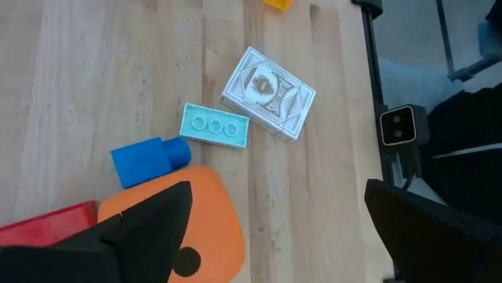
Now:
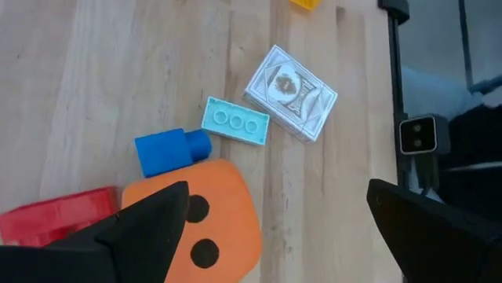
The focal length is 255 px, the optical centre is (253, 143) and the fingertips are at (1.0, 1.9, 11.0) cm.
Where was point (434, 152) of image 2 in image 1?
[415, 142]
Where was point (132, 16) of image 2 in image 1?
[101, 29]
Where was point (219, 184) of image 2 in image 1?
[197, 191]
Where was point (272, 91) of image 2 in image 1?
[250, 93]
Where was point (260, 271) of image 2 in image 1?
[250, 273]
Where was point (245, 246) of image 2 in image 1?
[228, 251]
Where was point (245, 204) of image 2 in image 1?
[226, 209]
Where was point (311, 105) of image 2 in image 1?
[289, 104]
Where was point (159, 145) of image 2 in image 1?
[137, 156]
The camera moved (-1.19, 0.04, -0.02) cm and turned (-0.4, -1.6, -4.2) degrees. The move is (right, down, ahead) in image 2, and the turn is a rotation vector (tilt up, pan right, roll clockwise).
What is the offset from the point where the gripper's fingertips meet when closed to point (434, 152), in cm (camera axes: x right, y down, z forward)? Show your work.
In image 1: (415, 142)
Lens distortion: small
Corrected for the turn = (415, 142) rotated by (0.4, 1.6, 4.2) degrees = (425, 153)
Shift in x = 425 − 434 = -9 px, too small to triangulate
Depth by eye ≈ 28.7 cm
Right of the camera ≈ 20.8 cm
Down from the camera ≈ 0.9 cm
From the fingertips = (right, down, depth) − fingertips = (20.8, 0.9, 28.7) − (1.0, 1.9, 11.0) = (19.8, -1.0, 17.7) cm
Between the fingers? no
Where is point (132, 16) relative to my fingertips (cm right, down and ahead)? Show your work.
In image 1: (101, 29)
Lens distortion: small
Corrected for the turn = (101, 29) rotated by (0.4, 1.6, 4.2) degrees = (119, 18)
Shift in x = 119 − 132 = -13 px
Pixels from centre = 119 − 253 = -134 px
Depth = (focal length × move right − pixels from centre × move ahead) / shift = (255 × (-1.19) − (-134) × (-0.02)) / (-13) = (-303.45 − 2.68) / (-13) = -306.13 / (-13) = 23.5 cm
Right of the camera ≈ -11.3 cm
Down from the camera ≈ -11.9 cm
From the fingertips = (right, down, depth) − fingertips = (-11.3, -11.9, 23.5) − (1.0, 1.9, 11.0) = (-12.3, -13.8, 12.5) cm
Between the fingers? no
